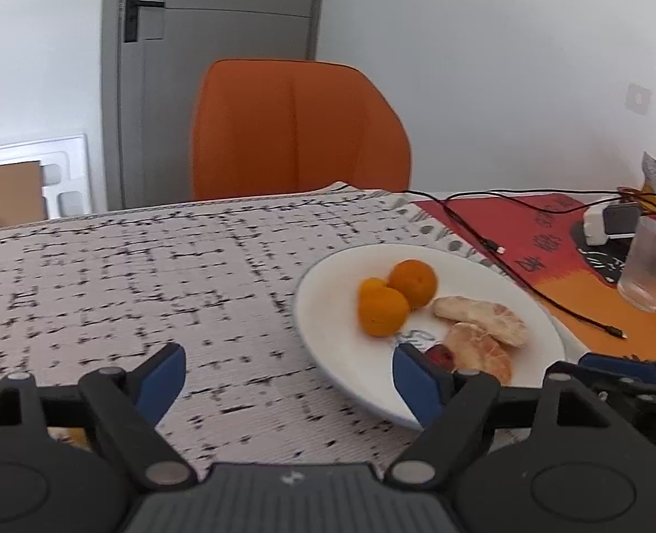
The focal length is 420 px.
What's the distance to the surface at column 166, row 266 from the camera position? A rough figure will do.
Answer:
Roughly 36 centimetres.
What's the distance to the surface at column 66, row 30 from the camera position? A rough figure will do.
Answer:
Roughly 112 centimetres.
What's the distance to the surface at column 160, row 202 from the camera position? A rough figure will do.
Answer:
Roughly 163 centimetres.
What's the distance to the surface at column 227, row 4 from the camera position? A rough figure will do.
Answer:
Roughly 136 centimetres.
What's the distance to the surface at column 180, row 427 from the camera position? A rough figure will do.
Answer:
Roughly 22 centimetres.
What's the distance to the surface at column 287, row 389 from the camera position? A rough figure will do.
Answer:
Roughly 26 centimetres.
